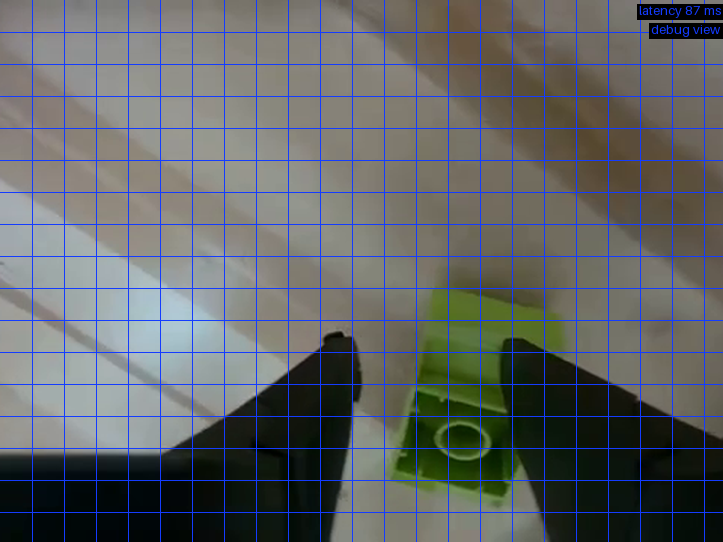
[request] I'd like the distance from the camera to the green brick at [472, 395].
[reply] 11.1 centimeters.
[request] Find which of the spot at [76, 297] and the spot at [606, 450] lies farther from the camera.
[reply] The spot at [76, 297].
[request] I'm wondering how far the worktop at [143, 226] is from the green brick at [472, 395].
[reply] 9.4 centimeters.
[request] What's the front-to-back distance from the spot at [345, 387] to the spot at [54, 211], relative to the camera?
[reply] 4.7 centimeters.
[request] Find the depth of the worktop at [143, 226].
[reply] 13.2 centimeters.
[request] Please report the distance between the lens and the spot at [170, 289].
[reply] 14.1 centimeters.
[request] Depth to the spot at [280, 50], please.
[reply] 10.2 centimeters.
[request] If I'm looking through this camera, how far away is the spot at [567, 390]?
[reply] 7.6 centimeters.
